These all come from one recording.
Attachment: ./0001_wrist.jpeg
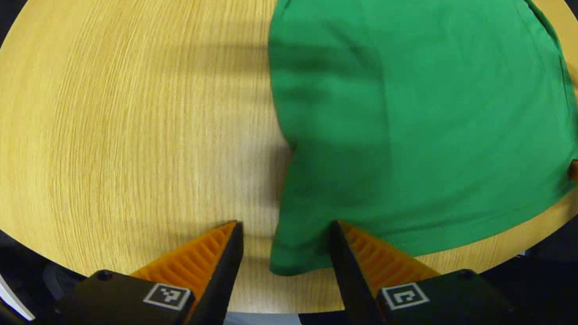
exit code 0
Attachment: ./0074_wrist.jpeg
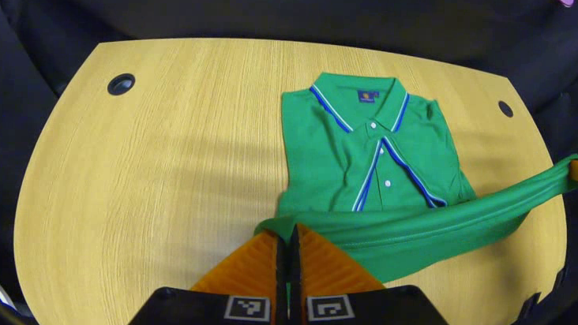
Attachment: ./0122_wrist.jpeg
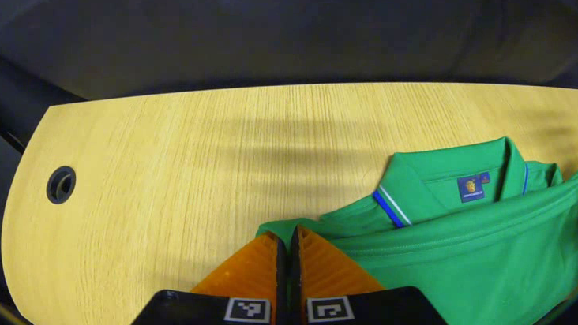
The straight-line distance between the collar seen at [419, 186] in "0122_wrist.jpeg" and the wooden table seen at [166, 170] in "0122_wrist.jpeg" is 22.3cm.
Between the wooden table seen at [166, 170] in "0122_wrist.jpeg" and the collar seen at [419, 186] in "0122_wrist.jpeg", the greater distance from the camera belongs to the wooden table.
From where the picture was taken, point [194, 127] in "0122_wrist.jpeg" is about 24.3cm away.
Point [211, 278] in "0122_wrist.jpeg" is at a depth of 9.5cm.
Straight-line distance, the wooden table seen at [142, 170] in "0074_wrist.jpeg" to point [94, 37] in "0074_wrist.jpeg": 40.5cm.
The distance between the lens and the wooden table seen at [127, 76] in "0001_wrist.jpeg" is 13.2cm.
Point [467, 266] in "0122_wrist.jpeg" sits 15.0cm from the camera.
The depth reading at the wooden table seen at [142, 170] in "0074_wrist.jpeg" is 29.1cm.
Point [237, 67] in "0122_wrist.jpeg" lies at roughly 24.6cm from the camera.
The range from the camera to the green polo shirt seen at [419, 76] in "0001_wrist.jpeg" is 13.9cm.
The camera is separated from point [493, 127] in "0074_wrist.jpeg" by 39.9cm.
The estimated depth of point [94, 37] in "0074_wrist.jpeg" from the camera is 36.9cm.
